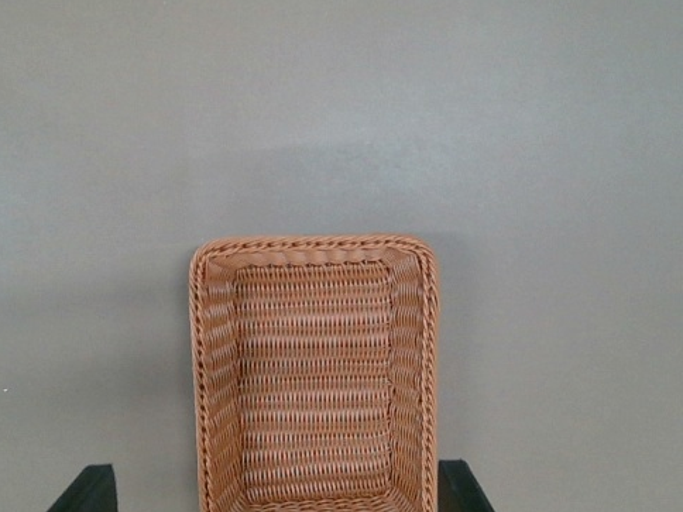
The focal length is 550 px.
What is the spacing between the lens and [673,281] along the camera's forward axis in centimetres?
61.3

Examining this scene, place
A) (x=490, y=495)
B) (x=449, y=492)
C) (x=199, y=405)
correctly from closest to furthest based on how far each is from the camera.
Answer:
(x=449, y=492)
(x=199, y=405)
(x=490, y=495)

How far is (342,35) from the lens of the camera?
1.869 feet

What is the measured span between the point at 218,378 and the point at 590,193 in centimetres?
44.2

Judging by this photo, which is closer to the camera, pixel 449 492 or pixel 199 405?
pixel 449 492

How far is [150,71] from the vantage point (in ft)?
1.847

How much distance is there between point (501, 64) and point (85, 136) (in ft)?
1.453

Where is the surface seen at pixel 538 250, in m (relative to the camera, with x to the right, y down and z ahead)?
(0.213, -0.006, 0.602)

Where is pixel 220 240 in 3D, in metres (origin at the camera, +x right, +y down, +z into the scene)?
(-0.118, -0.015, 0.529)

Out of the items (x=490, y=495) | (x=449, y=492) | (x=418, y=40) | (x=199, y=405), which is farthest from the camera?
(x=490, y=495)

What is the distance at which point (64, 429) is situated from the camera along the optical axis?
0.595m

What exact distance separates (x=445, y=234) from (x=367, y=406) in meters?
0.208

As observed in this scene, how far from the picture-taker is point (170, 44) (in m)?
0.561

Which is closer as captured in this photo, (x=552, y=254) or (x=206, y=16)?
(x=206, y=16)

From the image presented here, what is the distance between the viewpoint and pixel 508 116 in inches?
23.09

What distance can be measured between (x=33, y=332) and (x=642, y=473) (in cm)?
70.9

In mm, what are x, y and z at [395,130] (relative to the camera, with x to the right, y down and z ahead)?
(56, -132, 582)

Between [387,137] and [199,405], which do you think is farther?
[387,137]

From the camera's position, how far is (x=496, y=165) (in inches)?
23.27

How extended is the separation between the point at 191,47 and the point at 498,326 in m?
0.443

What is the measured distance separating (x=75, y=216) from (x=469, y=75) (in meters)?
0.443

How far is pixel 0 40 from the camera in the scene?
0.552 metres

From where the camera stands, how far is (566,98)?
1.928 feet
